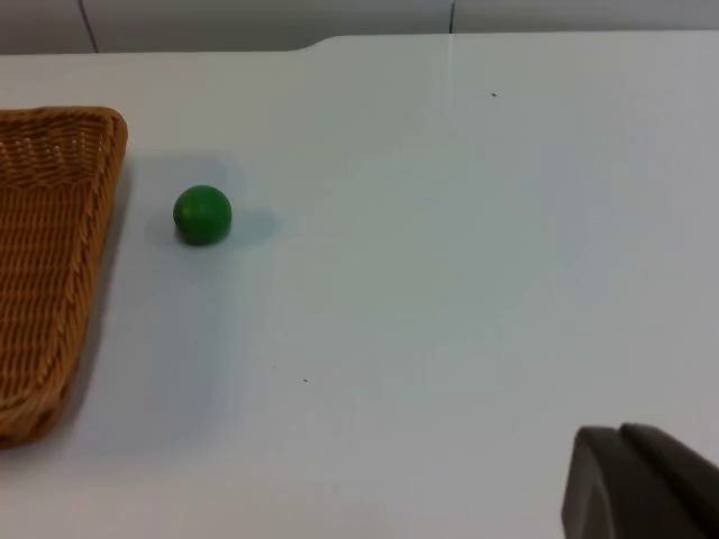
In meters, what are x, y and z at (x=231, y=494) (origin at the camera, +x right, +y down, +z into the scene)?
(-0.074, 0.121, 0.406)

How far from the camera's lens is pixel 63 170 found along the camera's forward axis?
585 mm

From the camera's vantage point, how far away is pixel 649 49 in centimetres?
72.7

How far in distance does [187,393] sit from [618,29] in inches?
25.17

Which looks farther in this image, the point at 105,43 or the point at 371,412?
the point at 105,43

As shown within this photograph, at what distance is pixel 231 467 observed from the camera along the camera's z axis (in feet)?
1.37

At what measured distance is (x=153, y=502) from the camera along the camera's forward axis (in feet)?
1.32

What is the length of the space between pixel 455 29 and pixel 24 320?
21.94 inches

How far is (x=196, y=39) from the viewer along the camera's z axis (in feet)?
2.60

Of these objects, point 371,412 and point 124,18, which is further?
point 124,18

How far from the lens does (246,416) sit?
1.446 ft

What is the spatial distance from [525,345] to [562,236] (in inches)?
4.60

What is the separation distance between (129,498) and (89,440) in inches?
1.98

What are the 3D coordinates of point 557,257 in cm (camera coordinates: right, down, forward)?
(15.4, -2.4, 53.0)

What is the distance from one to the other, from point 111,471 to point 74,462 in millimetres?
25

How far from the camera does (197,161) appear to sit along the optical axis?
0.61 metres

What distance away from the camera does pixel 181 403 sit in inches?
17.63

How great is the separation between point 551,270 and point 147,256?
31.1cm

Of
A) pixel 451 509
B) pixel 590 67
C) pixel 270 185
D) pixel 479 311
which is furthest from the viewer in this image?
pixel 590 67

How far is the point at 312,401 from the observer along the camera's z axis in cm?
44.7

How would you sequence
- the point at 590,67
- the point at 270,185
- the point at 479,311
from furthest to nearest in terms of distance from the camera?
the point at 590,67 → the point at 270,185 → the point at 479,311

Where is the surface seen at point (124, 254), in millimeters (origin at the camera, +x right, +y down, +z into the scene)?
(-183, -27, 538)
